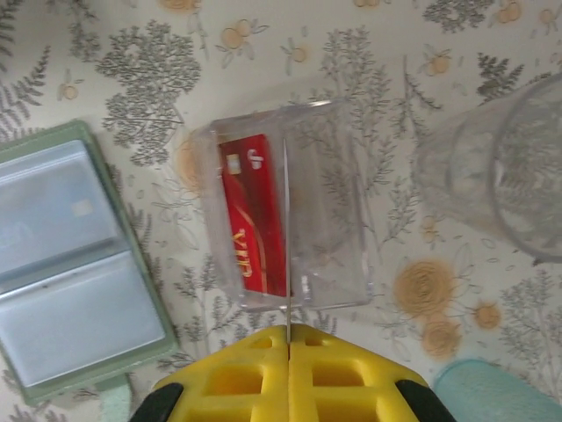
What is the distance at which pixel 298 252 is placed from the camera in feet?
0.753

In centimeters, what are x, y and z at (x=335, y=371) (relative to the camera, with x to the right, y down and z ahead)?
(1.1, 3.3, 7.1)

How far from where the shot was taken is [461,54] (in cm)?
22.4

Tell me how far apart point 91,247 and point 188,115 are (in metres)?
0.100

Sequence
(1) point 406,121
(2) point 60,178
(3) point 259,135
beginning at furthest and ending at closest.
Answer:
(1) point 406,121 → (2) point 60,178 → (3) point 259,135

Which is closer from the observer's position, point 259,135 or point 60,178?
point 259,135

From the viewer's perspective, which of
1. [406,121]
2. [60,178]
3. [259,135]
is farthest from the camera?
[406,121]

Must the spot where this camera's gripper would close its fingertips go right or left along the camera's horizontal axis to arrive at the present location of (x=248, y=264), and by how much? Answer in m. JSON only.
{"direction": "left", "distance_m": 0.022}

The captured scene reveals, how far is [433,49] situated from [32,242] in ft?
0.913

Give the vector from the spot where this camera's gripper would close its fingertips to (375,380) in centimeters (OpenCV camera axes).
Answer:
(1.6, -0.5, -3.1)

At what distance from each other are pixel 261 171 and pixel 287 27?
3.94 inches

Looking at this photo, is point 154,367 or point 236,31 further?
point 154,367

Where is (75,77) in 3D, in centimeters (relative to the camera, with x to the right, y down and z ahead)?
(-12.4, -7.9, 20.3)

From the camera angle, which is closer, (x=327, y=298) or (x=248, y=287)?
(x=248, y=287)

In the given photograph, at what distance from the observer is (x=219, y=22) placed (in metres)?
0.207

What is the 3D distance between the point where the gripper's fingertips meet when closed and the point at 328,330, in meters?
0.158

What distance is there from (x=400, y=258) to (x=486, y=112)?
0.113 metres

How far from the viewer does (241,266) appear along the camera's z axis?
20.6 cm

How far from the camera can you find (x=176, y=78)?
0.684ft

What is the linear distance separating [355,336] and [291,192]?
11.3 centimetres

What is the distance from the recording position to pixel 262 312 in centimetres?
23.4

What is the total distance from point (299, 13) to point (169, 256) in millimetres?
174

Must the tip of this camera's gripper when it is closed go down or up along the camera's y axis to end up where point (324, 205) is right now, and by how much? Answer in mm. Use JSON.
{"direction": "up", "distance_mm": 39}

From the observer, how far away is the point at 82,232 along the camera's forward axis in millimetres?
206

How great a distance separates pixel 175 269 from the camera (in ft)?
0.736

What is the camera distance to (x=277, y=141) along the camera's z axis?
6.79 inches

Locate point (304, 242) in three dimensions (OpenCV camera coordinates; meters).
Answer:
(0.014, 0.021, 0.230)
